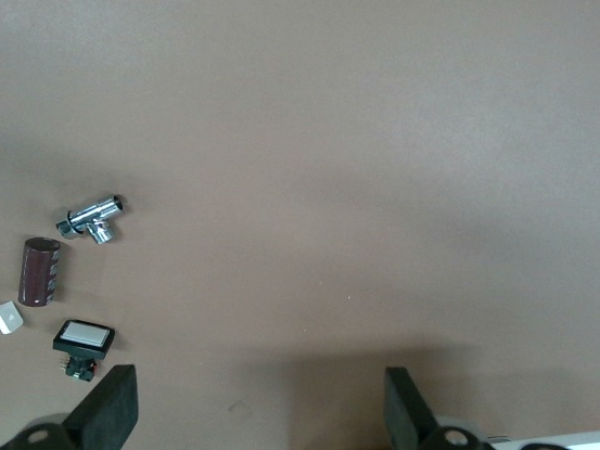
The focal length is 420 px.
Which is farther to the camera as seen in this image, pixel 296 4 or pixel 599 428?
pixel 599 428

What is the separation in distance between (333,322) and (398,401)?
0.331 metres

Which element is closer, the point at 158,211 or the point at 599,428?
the point at 158,211

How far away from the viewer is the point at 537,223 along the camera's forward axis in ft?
1.470

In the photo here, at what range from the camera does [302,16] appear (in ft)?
1.189

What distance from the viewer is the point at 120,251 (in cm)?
40.7

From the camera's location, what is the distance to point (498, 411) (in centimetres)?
52.0

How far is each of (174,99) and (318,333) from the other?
28.0cm

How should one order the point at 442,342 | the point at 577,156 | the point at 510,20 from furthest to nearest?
the point at 442,342, the point at 577,156, the point at 510,20

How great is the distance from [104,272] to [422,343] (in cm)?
35.1

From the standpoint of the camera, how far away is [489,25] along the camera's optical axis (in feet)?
1.253

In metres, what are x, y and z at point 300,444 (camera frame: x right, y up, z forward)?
(0.000, -0.265, 0.501)

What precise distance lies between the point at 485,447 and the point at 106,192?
374mm

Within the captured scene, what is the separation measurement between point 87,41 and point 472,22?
336 mm

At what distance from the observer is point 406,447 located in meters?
0.123

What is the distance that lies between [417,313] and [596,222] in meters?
0.213

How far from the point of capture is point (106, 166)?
15.04 inches

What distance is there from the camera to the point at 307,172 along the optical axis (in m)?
0.404

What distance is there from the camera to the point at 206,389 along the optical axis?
18.32 inches

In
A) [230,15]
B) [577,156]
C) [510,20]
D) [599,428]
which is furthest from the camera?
[599,428]

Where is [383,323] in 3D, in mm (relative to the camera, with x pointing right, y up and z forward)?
(92, -109, 464)

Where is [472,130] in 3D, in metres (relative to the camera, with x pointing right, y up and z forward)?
(0.166, 0.091, 0.409)

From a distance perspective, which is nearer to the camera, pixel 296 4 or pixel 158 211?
pixel 296 4
